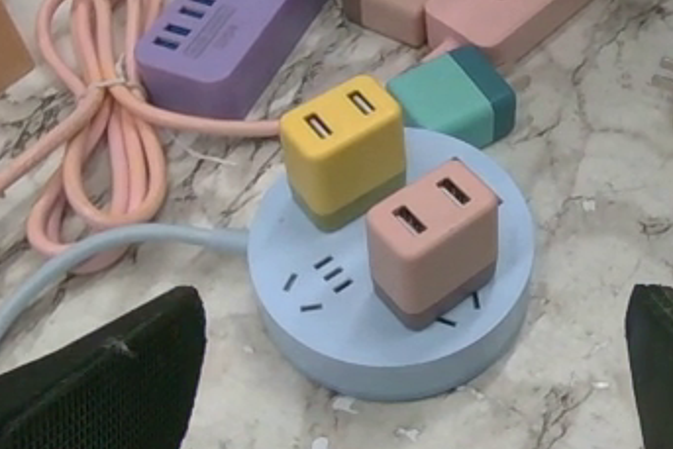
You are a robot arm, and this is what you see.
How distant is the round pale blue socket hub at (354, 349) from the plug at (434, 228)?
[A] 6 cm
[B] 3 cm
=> [A] 6 cm
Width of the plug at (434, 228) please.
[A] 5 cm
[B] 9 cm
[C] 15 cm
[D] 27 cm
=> [A] 5 cm
